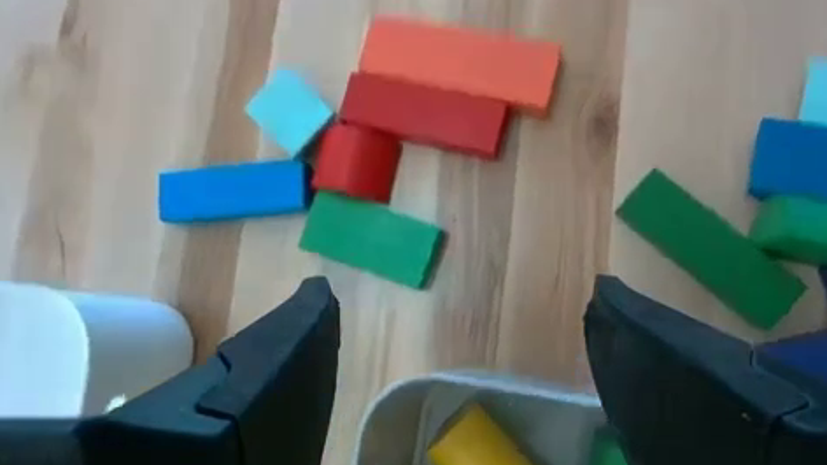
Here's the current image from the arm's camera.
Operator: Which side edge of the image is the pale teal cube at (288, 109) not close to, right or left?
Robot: Right
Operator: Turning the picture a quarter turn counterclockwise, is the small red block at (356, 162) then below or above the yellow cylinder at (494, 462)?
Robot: Below
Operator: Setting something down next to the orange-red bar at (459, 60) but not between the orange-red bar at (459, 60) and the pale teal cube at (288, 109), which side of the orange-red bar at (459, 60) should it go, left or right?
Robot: Right
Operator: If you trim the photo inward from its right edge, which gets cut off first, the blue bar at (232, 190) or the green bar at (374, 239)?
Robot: The green bar
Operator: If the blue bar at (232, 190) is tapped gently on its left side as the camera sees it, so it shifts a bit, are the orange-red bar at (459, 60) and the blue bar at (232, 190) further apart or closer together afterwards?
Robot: Closer together
